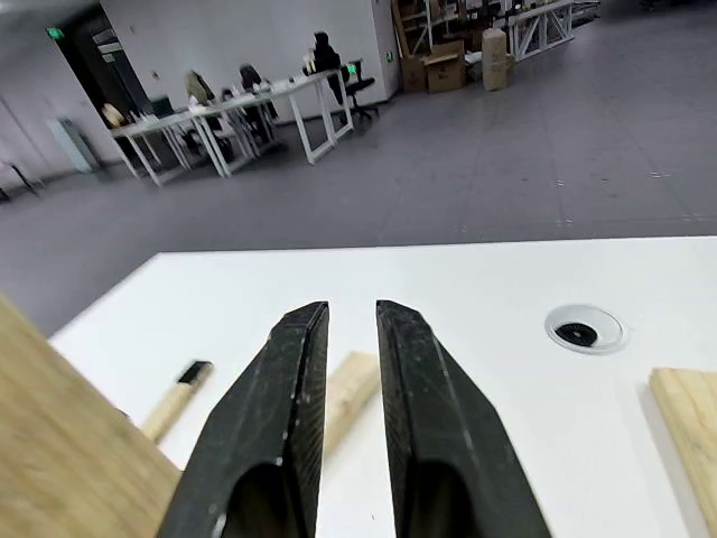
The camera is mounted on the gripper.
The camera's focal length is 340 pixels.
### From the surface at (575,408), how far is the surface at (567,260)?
Straight line: 0.174 m.

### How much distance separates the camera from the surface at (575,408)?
I'd estimate 0.233 m.

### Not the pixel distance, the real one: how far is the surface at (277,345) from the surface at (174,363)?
I get 0.371 m.

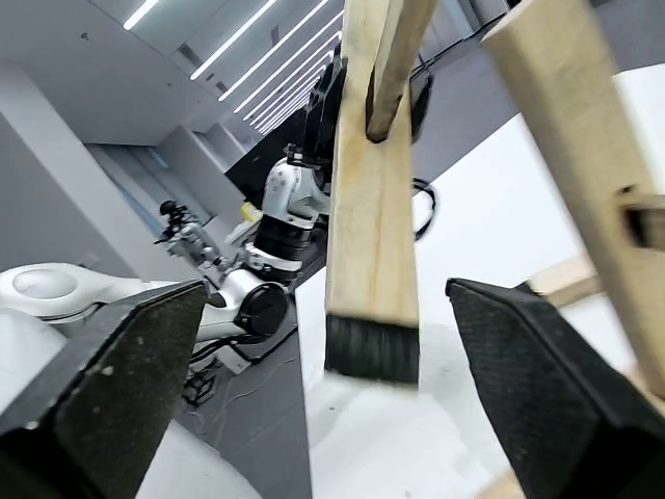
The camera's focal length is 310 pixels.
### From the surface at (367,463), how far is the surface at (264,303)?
Straight line: 0.194 m.

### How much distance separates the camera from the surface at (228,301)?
I'd estimate 0.358 m.

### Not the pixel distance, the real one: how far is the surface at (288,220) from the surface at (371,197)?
I get 0.204 m.

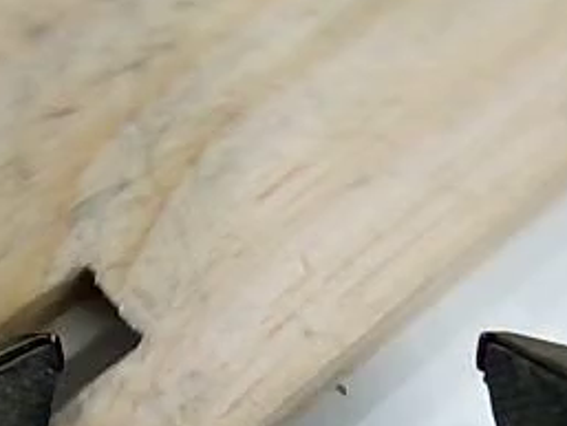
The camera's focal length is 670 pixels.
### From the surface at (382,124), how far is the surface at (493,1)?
Straight line: 0.031 m.

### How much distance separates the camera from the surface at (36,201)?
I'd estimate 0.104 m.

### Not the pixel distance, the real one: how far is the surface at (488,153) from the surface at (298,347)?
I get 0.045 m.

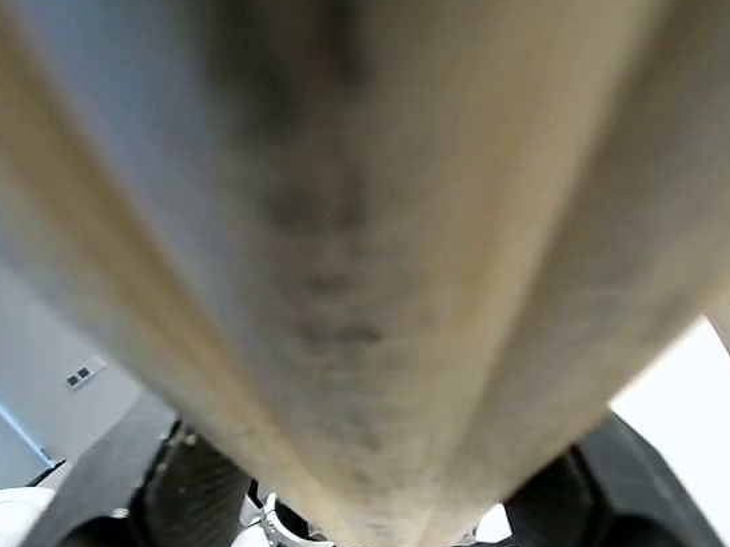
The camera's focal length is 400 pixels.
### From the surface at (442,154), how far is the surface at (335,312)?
Straight line: 0.018 m.

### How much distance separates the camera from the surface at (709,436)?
I'd estimate 0.334 m.

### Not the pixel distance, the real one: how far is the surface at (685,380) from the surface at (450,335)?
I get 0.495 m.

